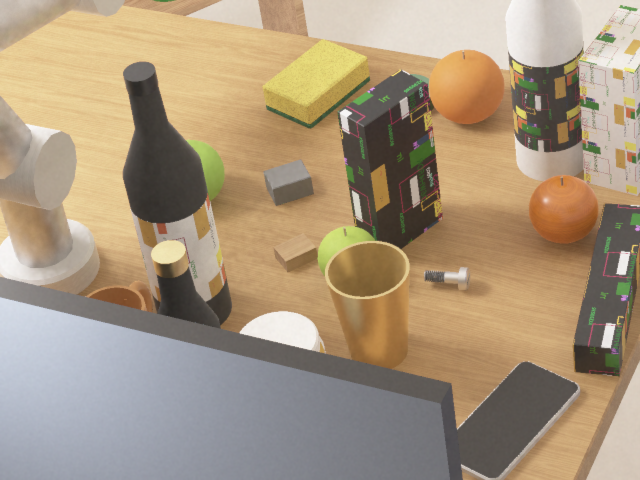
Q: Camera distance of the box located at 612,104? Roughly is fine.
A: ~6 ft.
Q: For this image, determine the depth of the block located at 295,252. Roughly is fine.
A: ~7 ft.
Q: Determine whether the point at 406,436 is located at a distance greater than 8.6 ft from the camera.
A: No.
